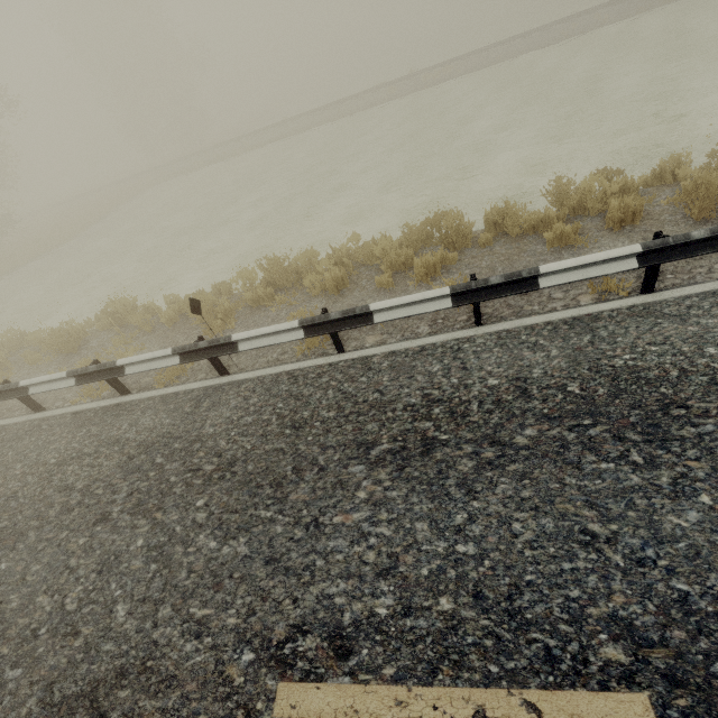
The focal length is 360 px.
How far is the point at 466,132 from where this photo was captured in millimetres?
15641

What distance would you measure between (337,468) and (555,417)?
2.18 metres

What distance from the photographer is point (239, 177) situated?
79.6 feet

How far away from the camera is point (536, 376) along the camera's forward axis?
3844 millimetres

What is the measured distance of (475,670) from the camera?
7.34 ft

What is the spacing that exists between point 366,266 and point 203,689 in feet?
21.9

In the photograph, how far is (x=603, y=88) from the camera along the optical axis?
14672mm

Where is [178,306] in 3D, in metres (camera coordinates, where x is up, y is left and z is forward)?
(1.23, 4.24, 8.45)

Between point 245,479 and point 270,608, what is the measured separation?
1371mm

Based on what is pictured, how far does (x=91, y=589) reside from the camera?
3.45 meters

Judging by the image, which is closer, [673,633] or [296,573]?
[673,633]

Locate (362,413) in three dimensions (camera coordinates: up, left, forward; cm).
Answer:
(-63, -5, 417)

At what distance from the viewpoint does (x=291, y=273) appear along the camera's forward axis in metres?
7.57

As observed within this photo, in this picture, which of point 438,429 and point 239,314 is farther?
point 239,314

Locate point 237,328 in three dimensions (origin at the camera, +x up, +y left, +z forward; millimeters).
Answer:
(612, 2416, 7125)

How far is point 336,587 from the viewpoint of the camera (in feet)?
9.29

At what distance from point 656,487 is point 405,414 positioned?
2.17 metres

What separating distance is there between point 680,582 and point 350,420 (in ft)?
9.59

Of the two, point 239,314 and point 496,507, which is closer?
point 496,507

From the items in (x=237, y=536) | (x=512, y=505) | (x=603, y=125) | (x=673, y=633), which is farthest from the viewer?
(x=603, y=125)

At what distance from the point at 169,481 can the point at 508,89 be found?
2599 centimetres

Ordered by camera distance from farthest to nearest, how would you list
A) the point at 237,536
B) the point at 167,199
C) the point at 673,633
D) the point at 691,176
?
the point at 167,199 → the point at 691,176 → the point at 237,536 → the point at 673,633
